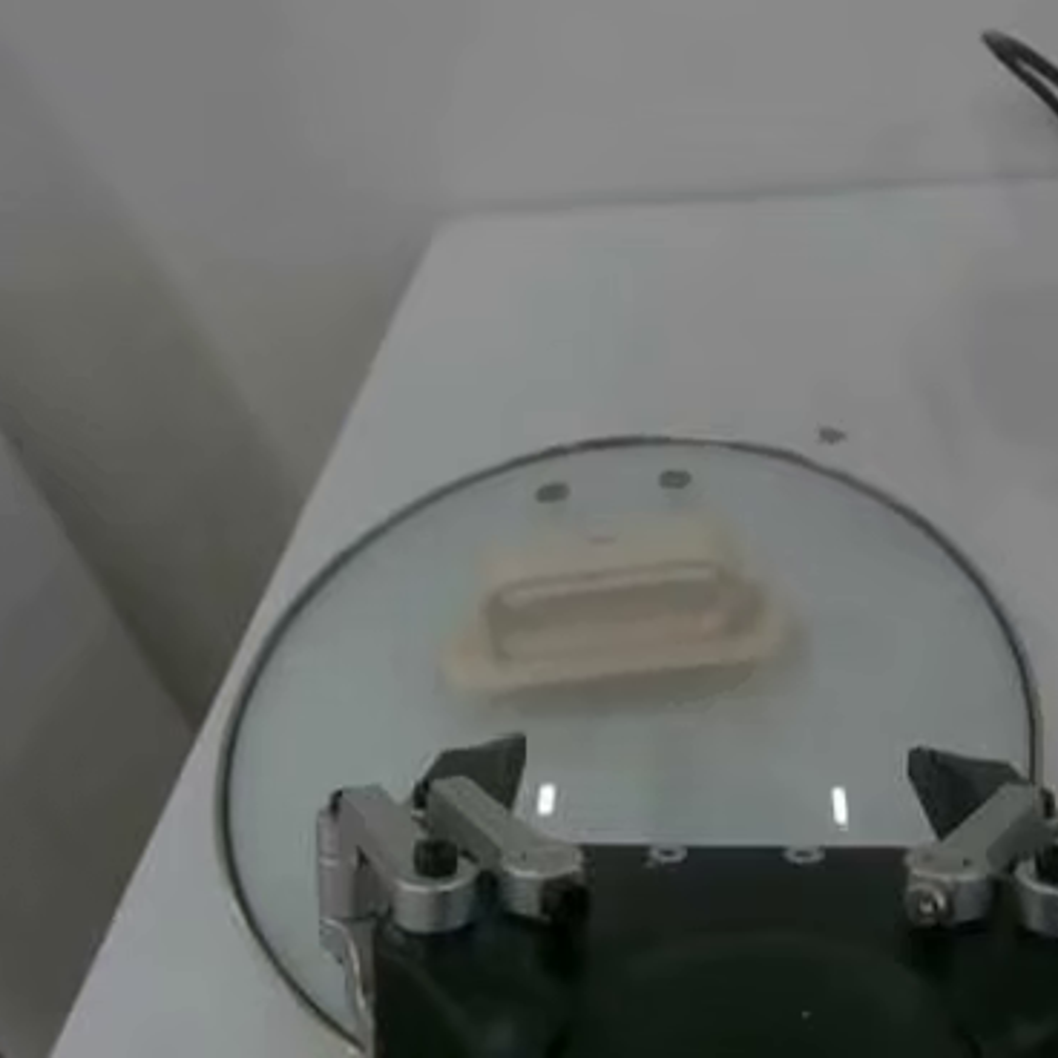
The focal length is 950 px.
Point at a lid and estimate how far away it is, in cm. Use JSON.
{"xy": [711, 754], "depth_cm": 31.7}
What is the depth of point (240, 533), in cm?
83.4
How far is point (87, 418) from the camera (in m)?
0.753
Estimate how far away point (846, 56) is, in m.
0.590
